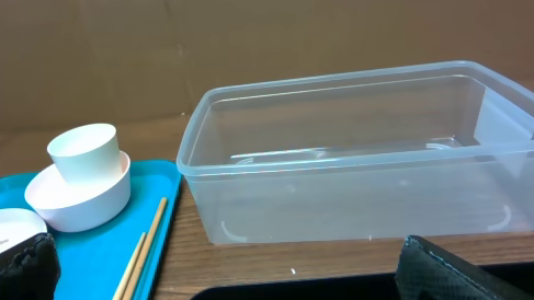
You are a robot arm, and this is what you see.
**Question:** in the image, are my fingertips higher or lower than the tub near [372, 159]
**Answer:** lower

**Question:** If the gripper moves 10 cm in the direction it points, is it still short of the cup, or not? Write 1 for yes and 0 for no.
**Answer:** 1

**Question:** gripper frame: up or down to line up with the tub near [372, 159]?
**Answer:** down

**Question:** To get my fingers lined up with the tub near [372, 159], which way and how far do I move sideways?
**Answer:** right by 10.9 cm

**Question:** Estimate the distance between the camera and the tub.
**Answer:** roughly 26.8 cm

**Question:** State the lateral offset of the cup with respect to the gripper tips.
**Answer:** left by 14.6 cm

